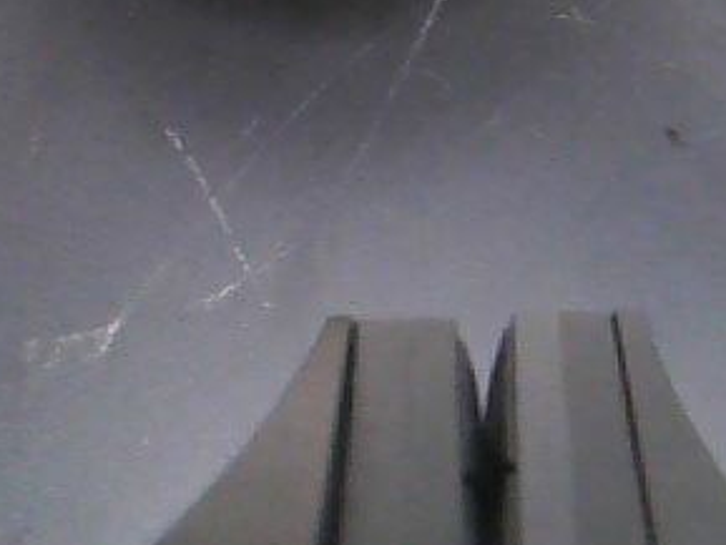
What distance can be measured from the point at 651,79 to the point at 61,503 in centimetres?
22.6

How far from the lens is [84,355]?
31.1 centimetres

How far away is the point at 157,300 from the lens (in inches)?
12.67

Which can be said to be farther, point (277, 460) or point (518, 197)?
point (518, 197)

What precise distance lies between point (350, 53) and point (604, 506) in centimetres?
29.6

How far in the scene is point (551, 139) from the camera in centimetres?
38.3

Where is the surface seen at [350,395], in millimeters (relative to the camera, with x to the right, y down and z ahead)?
(-1, 9, 100)

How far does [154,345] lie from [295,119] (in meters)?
0.08

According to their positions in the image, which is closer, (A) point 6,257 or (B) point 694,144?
(A) point 6,257

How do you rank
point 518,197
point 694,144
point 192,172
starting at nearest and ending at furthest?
point 192,172 < point 518,197 < point 694,144

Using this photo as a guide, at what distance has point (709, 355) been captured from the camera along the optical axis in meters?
0.37

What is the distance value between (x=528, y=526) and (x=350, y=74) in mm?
293

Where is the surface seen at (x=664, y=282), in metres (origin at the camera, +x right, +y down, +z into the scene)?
(0.091, 0.004, 0.376)

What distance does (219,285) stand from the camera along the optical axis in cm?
32.9

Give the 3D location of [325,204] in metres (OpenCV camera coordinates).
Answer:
(-0.011, -0.019, 0.348)

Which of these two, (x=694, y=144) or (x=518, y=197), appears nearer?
(x=518, y=197)

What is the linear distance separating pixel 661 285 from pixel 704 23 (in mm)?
107

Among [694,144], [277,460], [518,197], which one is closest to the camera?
[277,460]

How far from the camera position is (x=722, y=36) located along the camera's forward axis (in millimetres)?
424

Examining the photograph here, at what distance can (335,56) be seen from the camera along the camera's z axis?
368mm

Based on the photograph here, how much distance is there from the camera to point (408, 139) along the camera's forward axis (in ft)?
1.20

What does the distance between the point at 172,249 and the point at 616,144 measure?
0.484ft

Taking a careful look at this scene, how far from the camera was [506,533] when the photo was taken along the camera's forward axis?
86mm
